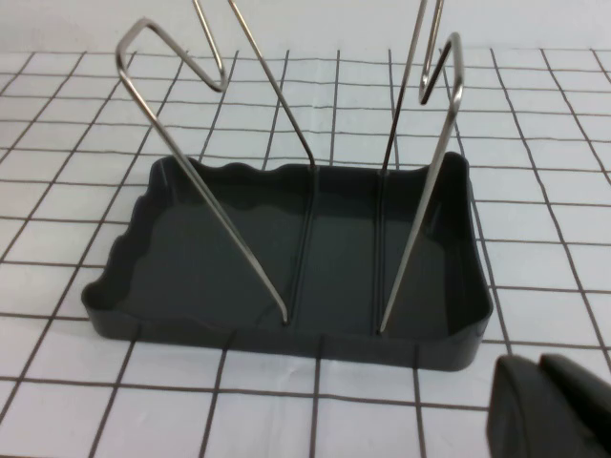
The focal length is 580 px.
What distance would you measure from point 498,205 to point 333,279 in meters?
0.138

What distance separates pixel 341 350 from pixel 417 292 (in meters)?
0.067

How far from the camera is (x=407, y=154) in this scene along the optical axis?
0.450 metres

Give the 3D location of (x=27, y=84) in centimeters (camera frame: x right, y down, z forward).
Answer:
(-24.7, -14.0, 52.1)

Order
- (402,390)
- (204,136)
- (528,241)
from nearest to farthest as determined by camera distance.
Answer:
1. (402,390)
2. (528,241)
3. (204,136)

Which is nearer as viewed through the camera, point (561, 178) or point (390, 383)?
point (390, 383)

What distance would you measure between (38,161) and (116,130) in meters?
0.065

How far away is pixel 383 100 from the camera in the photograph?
50.5 cm

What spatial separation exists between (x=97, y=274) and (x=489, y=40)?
428mm

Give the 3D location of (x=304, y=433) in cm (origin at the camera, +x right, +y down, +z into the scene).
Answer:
(0.0, 9.2, 27.7)

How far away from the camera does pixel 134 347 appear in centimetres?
31.3

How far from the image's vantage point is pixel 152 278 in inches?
13.62

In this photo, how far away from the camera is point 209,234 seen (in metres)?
0.373

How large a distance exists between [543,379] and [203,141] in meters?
0.389

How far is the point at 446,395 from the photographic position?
29.3cm

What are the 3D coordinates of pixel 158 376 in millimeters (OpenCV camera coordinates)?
(-75, 70, 301)

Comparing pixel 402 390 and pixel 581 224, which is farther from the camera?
pixel 581 224

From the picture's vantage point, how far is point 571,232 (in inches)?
15.08

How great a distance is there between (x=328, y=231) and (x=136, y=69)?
11.25 inches

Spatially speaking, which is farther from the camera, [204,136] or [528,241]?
[204,136]

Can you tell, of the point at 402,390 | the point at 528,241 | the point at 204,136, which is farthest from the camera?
the point at 204,136

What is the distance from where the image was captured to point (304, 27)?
55.3 centimetres

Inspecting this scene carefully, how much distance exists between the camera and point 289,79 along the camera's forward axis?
529 millimetres
